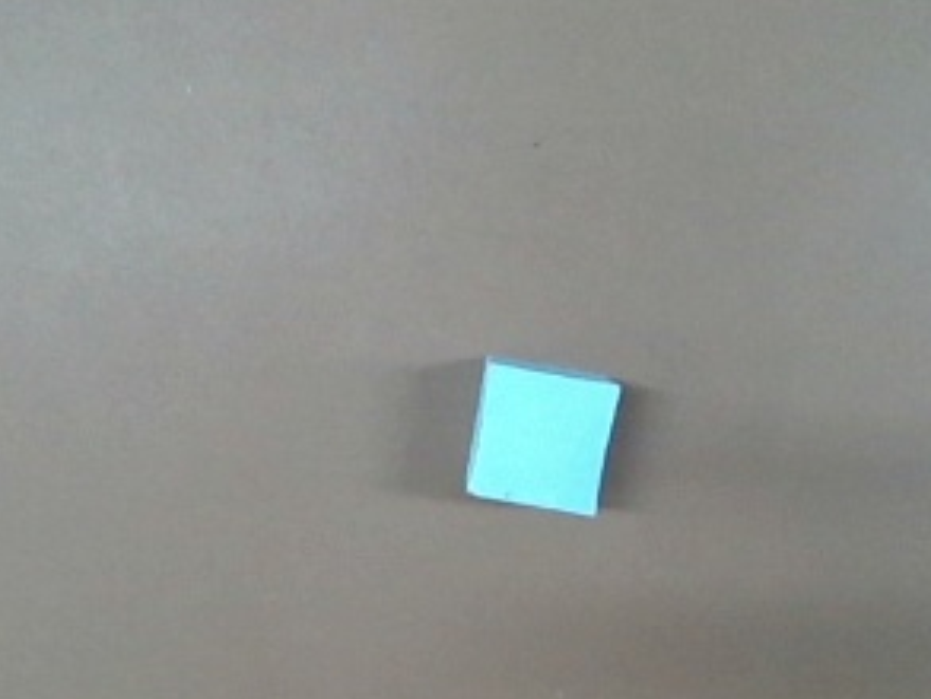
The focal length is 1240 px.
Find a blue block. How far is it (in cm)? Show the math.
Position in the image: (548, 417)
Edges: (531, 506), (555, 369)
Size in pixels = sqrt((555 - 531)^2 + (506 - 369)^2) = 139 px
Real size: about 6.2 cm
Distance from the camera = focal length * real size / size in pixels = 1240 * 6.2 / 139 = 55.3 cm
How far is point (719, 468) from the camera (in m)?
0.61
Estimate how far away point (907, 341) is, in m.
0.59
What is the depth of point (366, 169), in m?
0.59
